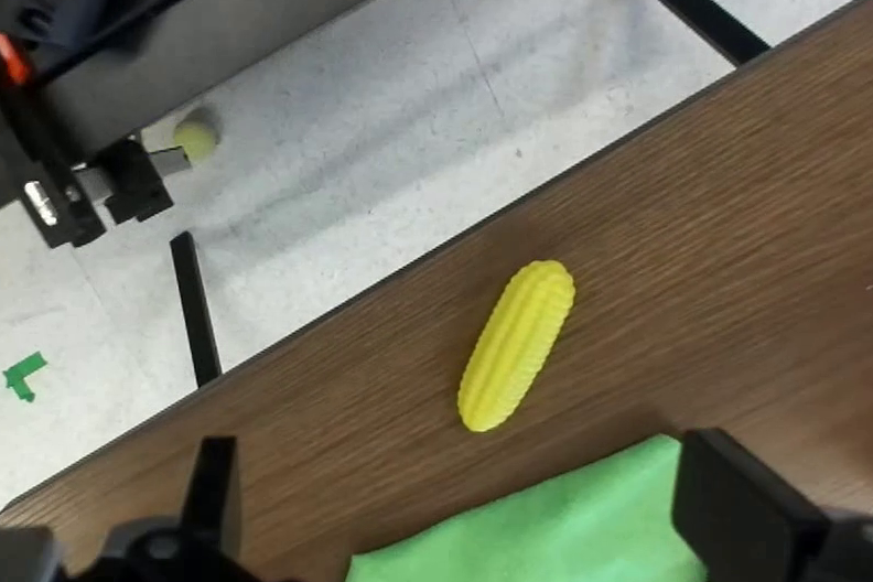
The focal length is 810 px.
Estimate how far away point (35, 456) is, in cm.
133.1
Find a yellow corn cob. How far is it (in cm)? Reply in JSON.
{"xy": [528, 314], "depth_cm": 41.4}
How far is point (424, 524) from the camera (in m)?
0.472
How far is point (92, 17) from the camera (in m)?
0.326
